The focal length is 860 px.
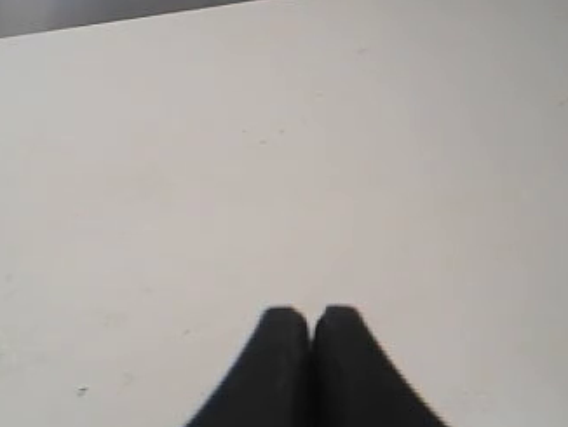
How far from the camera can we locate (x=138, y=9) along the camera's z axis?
81.0cm

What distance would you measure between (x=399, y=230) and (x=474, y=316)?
0.066 metres

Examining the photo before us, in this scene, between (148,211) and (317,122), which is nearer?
(148,211)

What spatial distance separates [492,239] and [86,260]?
19.9 centimetres

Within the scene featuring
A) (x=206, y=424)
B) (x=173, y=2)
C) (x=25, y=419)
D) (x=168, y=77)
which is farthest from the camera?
(x=173, y=2)

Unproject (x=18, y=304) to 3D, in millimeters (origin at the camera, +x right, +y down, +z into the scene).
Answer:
(-126, 43, 413)

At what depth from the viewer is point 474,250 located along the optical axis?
397 mm

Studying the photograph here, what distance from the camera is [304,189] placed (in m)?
0.453

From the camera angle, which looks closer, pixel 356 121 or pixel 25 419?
pixel 25 419

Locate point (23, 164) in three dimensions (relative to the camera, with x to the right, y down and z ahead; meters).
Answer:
(-0.154, -0.029, 0.511)

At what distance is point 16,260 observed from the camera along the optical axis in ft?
1.443

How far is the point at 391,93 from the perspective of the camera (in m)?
0.518

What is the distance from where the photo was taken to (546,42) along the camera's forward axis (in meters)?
0.539

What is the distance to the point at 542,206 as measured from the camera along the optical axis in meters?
0.415

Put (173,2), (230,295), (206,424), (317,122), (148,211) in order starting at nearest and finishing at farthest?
(206,424) → (230,295) → (148,211) → (317,122) → (173,2)

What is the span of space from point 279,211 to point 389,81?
138 millimetres

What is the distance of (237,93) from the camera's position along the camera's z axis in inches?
21.44

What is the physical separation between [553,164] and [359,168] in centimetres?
10.0

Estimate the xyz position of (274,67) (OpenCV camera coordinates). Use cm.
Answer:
(-0.6, -9.7, 56.5)

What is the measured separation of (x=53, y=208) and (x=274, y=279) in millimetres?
144

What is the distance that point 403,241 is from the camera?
0.410 m

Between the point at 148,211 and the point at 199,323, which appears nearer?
the point at 199,323

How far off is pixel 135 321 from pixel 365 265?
0.355 feet
